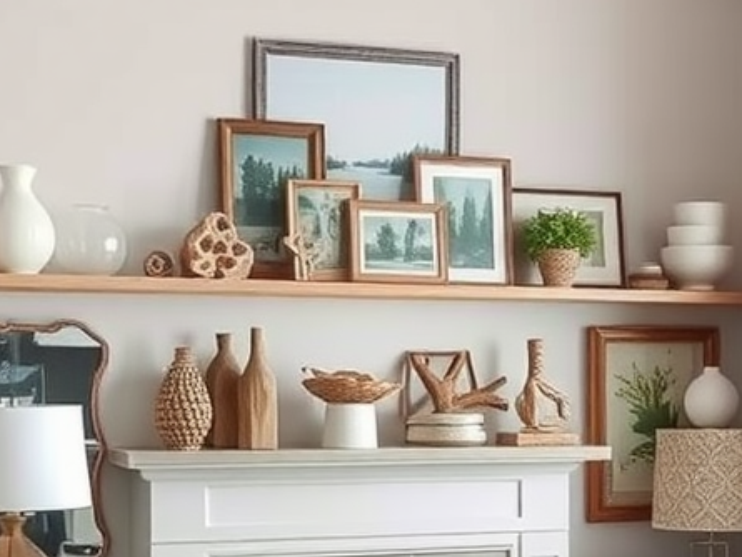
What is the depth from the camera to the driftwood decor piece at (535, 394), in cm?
635.9
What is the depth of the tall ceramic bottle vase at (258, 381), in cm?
592.2
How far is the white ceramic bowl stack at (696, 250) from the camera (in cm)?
661.7
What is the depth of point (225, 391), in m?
6.004
